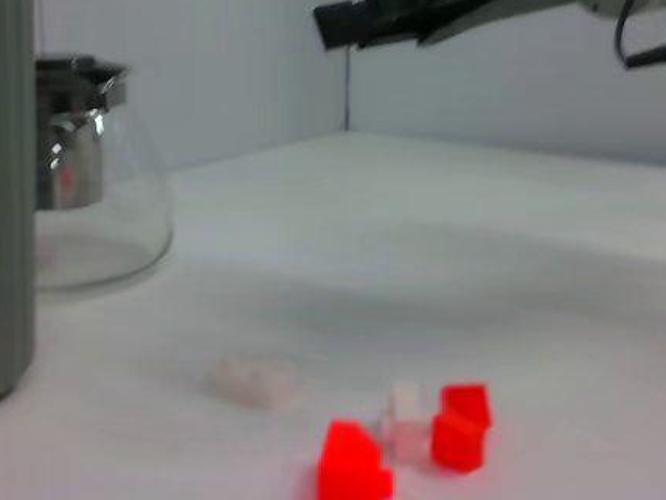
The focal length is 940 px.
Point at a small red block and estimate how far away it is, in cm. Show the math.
Position in the image: (458, 437)
Edges: (431, 440), (483, 443)
Apparent size = √((483 - 431)² + (443 - 440)²) = 52 px
True size ≈ 1.8 cm
Distance from the camera = focal length × true size / apparent size = 940 × 1.8 / 52 = 32.5 cm
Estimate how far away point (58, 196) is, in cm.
49.9
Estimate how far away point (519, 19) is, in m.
0.884
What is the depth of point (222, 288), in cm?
51.4
